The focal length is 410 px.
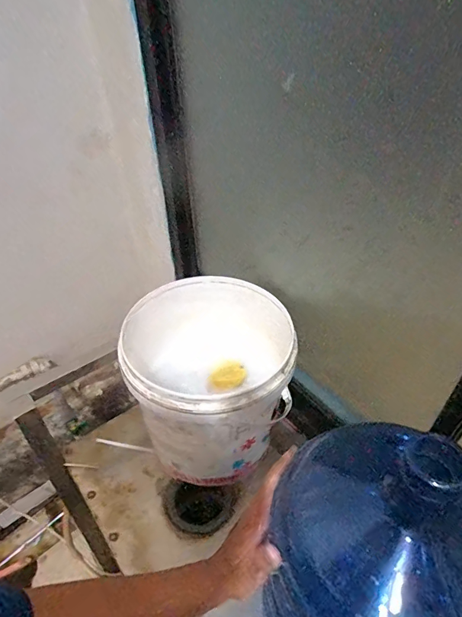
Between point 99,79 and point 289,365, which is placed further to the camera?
point 99,79

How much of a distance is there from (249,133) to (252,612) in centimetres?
89.3

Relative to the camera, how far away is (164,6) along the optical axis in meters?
0.712

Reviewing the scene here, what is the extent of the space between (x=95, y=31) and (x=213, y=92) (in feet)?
1.068

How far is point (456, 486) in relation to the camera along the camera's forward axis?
48.4cm

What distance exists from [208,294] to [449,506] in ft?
1.778

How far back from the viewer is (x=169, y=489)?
0.811 m

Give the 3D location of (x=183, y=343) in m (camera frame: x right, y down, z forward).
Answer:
(-0.101, 0.073, 0.866)

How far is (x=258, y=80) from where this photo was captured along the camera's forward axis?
0.850 meters

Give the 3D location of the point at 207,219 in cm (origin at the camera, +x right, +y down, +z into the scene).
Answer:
(-5.6, -20.8, 96.3)

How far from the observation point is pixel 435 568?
1.571ft

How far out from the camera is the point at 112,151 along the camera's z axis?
3.659 feet

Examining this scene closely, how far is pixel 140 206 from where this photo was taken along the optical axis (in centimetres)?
126.0

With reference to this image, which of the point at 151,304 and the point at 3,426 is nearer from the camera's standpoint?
the point at 151,304

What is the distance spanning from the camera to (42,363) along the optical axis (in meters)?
1.178

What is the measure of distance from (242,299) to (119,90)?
2.042 ft

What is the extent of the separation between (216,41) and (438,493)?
0.817 metres

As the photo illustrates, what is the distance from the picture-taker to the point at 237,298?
0.869m

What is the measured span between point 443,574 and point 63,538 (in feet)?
4.271

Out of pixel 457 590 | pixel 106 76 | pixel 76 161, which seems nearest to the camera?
pixel 457 590

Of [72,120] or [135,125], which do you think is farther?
[135,125]

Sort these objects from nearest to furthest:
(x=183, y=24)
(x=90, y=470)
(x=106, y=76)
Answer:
(x=183, y=24) → (x=90, y=470) → (x=106, y=76)

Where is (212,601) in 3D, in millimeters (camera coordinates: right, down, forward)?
(-21, 323, 452)
